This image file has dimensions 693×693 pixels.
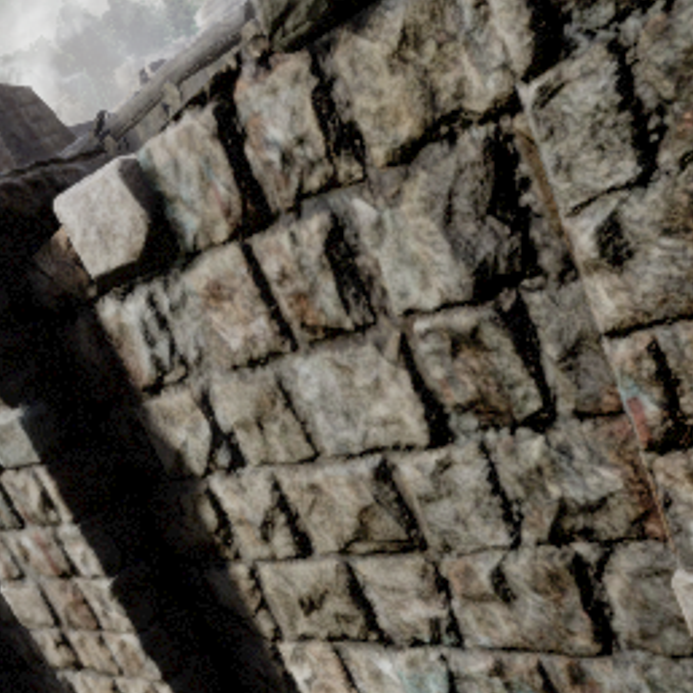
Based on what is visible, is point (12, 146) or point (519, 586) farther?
point (12, 146)

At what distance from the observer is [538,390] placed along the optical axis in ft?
9.60

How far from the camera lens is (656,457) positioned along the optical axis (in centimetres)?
231

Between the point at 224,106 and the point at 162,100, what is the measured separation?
1450 centimetres

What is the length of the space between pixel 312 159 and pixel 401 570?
166cm

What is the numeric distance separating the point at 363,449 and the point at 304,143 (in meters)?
1.15

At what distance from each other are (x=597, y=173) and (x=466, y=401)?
1107 mm

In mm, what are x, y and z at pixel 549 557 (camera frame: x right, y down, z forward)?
(754, 791, 3110)

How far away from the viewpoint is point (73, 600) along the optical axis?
4630 millimetres

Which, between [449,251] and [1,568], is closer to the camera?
[449,251]

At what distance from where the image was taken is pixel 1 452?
4.41m

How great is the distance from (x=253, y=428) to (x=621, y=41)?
2.25 meters

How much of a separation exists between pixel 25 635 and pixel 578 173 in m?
5.68

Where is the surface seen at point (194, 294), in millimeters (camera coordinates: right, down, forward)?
(-640, -184, 3757)

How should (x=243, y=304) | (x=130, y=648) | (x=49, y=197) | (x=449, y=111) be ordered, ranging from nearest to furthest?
(x=449, y=111) → (x=243, y=304) → (x=130, y=648) → (x=49, y=197)

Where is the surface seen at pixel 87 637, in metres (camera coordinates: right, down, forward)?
(-1.51, 1.69, 4.72)

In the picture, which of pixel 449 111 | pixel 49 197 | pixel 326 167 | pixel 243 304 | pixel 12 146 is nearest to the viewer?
pixel 449 111

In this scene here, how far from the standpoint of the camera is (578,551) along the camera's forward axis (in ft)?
9.93

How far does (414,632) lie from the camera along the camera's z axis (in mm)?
3669

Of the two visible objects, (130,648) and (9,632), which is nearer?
(130,648)

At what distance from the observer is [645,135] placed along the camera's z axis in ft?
6.91

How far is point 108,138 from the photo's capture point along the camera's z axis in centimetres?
1822

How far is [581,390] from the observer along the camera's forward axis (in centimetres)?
283
